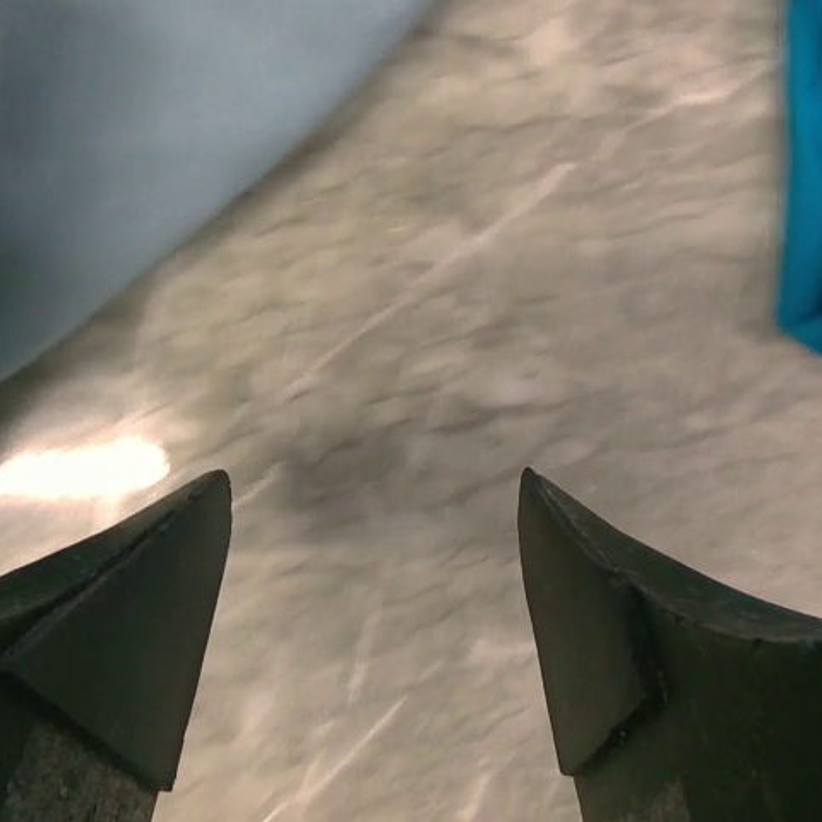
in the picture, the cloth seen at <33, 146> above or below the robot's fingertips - above
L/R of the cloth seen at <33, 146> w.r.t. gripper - left
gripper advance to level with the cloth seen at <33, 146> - 0.058 m
